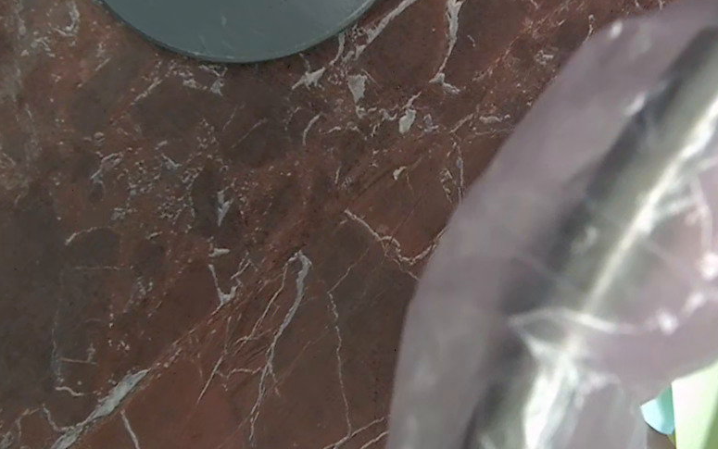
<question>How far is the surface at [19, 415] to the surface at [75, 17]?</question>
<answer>20.0 cm</answer>
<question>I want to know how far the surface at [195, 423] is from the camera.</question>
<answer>33.8 cm</answer>
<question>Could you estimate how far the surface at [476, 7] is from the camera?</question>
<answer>32.6 cm</answer>
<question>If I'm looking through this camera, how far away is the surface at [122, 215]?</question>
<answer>35.0 cm</answer>
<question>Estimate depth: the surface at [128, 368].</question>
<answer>34.5 cm</answer>
